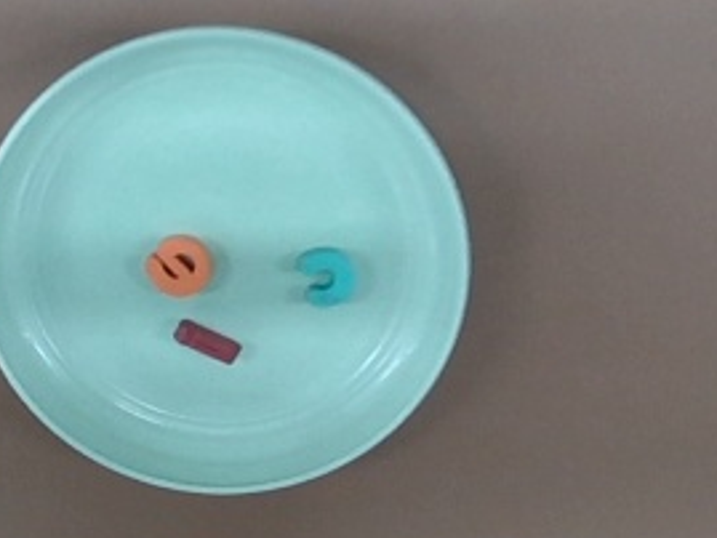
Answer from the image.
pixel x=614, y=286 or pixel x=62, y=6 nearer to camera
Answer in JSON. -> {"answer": "pixel x=62, y=6"}
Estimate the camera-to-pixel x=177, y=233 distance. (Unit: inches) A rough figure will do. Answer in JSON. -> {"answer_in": 17}
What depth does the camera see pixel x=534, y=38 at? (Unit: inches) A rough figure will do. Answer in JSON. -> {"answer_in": 16}
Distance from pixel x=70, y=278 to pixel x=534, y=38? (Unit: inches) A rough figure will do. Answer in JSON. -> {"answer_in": 8}
